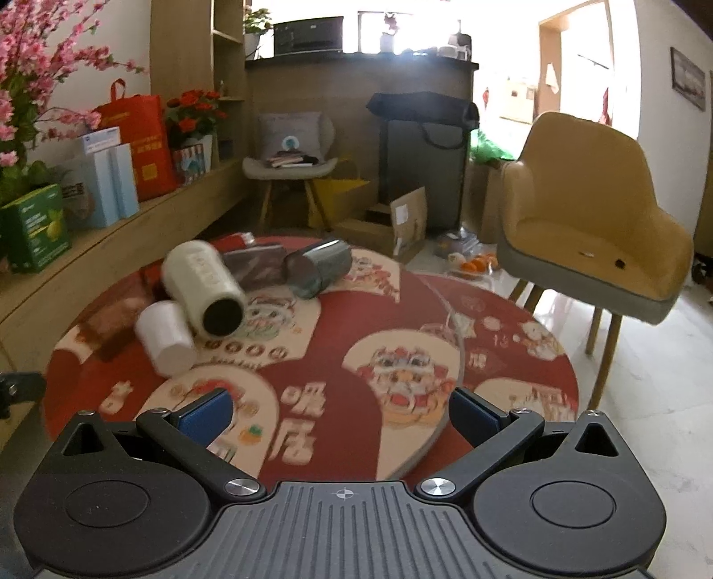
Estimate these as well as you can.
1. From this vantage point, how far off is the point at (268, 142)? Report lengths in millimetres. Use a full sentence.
The distance from the camera to the point at (268, 142) is 1568 millimetres.
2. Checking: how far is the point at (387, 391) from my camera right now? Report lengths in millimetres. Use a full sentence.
The range from the camera to the point at (387, 391) is 324 millimetres.
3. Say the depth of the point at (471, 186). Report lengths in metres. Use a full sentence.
The depth of the point at (471, 186) is 1.802 metres.
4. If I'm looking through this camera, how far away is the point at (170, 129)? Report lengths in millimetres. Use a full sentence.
The depth of the point at (170, 129) is 1134 millimetres.
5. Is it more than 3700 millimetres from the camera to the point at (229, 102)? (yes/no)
No.
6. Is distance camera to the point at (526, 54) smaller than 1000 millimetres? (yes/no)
No.
